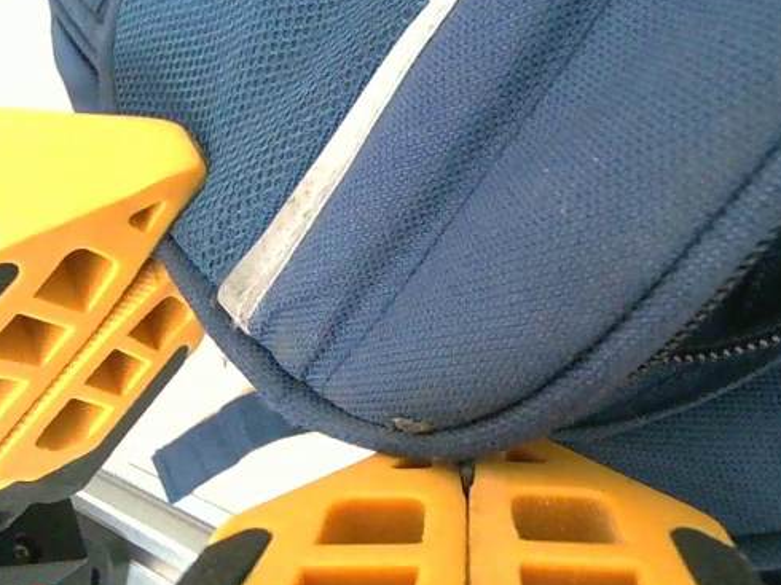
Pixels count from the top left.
[request] For this image, determine the depth of the backpack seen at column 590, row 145. (Unit: centimeters)
[reply] 7.6 centimeters.
[request] How far should you strafe to line up with the backpack? (Unit: centimeters)
[reply] 1.4 centimeters right.
[request] Tell me whether the hand should shift up or down, as the wrist camera sees it, to point at the backpack.
[reply] Up.
